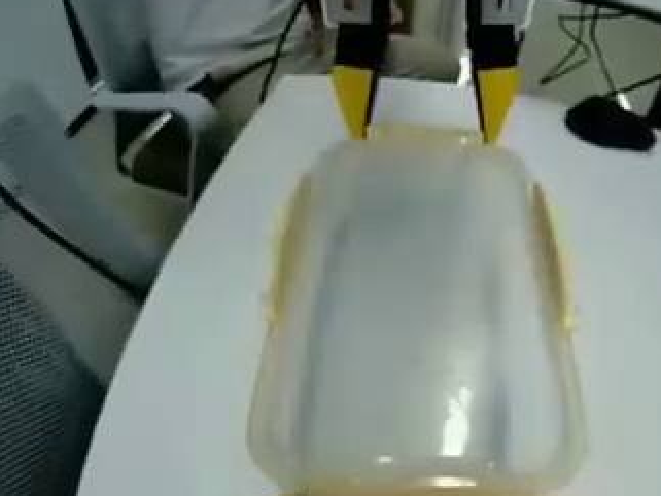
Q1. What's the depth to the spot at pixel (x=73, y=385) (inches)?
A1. Seen from the camera, the spot at pixel (x=73, y=385) lies at a depth of 9.7 inches.

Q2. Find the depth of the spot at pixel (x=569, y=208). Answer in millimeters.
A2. Seen from the camera, the spot at pixel (x=569, y=208) lies at a depth of 303 millimeters.

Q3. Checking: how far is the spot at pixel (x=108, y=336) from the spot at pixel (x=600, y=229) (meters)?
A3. The vector from the spot at pixel (x=108, y=336) to the spot at pixel (x=600, y=229) has a length of 0.367 meters.

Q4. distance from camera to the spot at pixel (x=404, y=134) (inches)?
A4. Looking through the camera, the spot at pixel (x=404, y=134) is about 9.1 inches away.

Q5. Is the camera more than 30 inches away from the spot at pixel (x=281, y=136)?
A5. no

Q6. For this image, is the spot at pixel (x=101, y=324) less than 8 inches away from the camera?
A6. no

